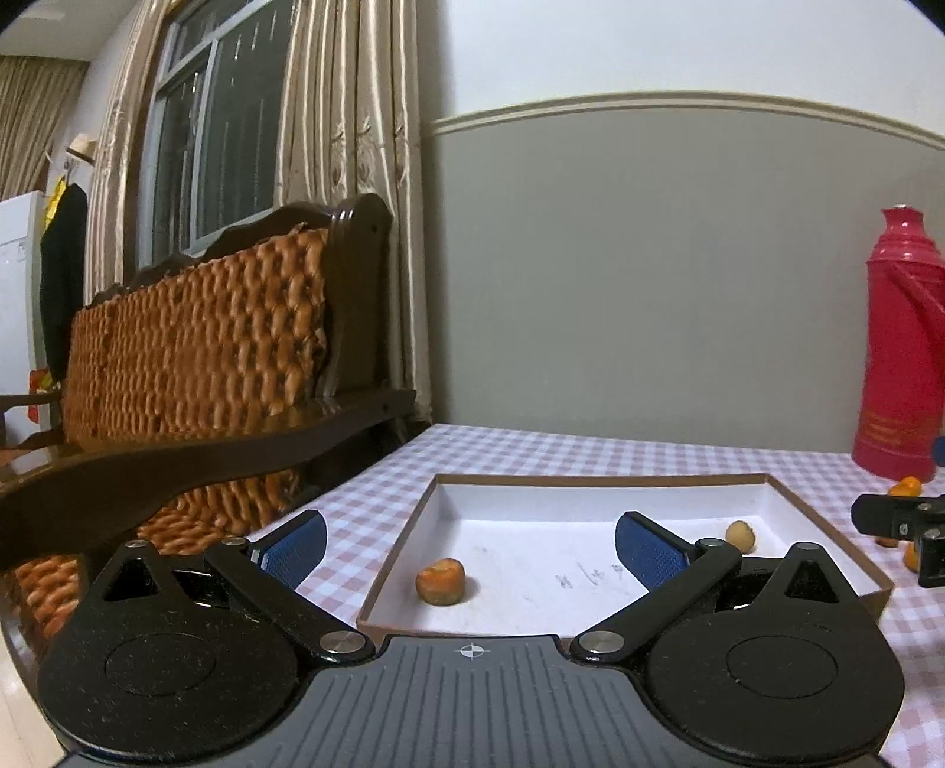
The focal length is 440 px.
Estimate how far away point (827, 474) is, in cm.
43.3
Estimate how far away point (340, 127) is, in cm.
67.7
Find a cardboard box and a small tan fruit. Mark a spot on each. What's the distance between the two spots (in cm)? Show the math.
Cardboard box: at (533, 542), depth ~ 35.8 cm
Small tan fruit: at (441, 582), depth ~ 27.5 cm
Difference in the image plane ~ 7.2 cm
Depth difference = 35.8 - 27.5 = 8.3 cm
Distance = sqrt(difference in the image plane**2 + depth difference**2) = sqrt(7.2**2 + 8.3**2) = 11.0 cm
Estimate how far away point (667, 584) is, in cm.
7.6
